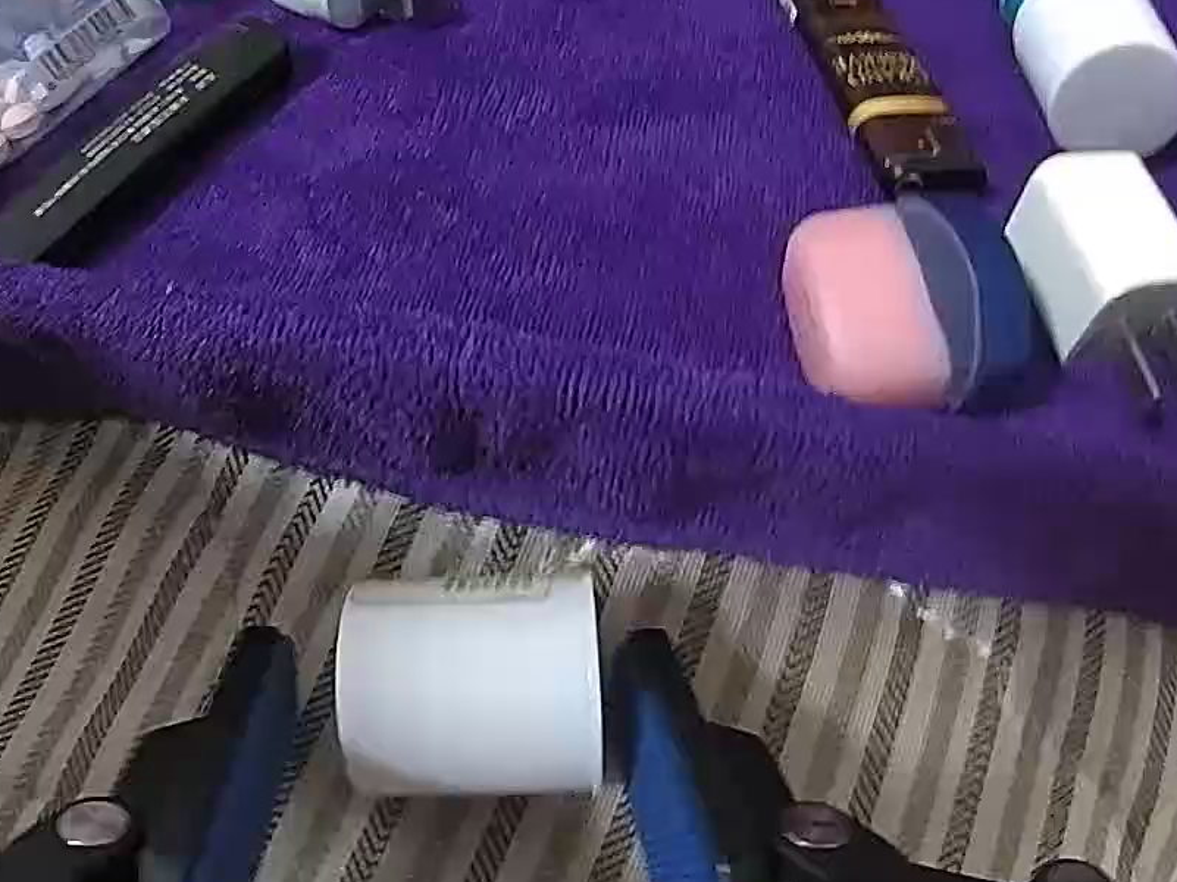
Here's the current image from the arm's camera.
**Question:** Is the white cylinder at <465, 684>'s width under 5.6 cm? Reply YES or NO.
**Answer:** YES

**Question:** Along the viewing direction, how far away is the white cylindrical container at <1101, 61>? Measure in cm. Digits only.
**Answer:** 13.0

